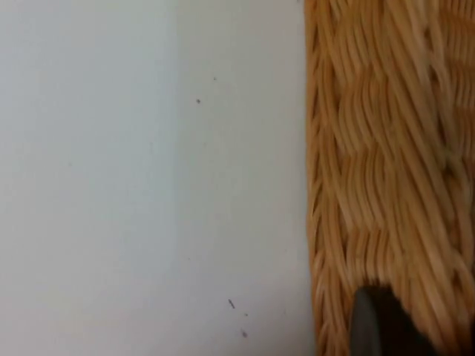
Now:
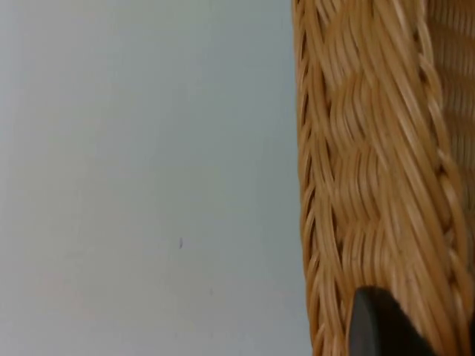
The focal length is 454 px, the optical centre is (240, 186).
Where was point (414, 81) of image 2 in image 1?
moved
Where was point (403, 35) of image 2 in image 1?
moved
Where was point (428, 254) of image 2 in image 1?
moved
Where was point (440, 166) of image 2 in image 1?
moved
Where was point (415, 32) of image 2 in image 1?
moved
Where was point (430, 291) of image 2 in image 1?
moved
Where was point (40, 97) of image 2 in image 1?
out of view
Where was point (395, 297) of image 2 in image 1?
on the gripper
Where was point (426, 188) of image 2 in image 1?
moved
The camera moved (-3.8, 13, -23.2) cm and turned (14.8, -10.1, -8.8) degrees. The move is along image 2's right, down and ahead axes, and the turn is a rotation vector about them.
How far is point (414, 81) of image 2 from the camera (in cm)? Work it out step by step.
Same point in image 1: it moved, so can't triangulate
Estimated depth ≈ 11.3 cm
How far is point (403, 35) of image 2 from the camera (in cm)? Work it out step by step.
Same point in image 1: it moved, so can't triangulate
Estimated depth ≈ 11.7 cm
